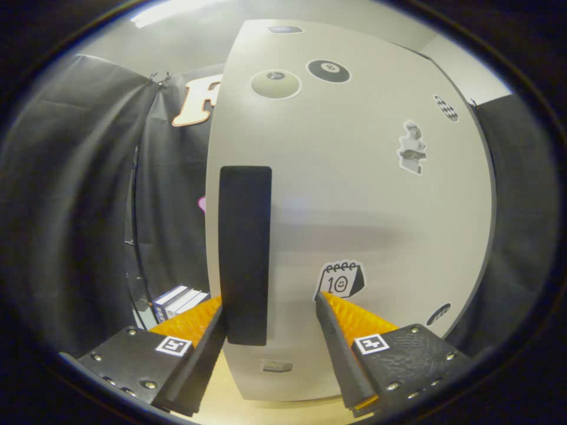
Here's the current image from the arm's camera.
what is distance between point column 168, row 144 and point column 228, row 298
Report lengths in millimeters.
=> 787
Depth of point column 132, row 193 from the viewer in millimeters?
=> 620
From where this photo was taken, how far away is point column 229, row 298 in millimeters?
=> 104
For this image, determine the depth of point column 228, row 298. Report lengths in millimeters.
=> 104
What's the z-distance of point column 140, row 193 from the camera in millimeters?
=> 633
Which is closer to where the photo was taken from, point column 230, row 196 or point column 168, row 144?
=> point column 230, row 196
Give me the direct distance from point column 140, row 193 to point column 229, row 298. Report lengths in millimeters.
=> 780
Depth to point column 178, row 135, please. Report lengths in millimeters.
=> 637
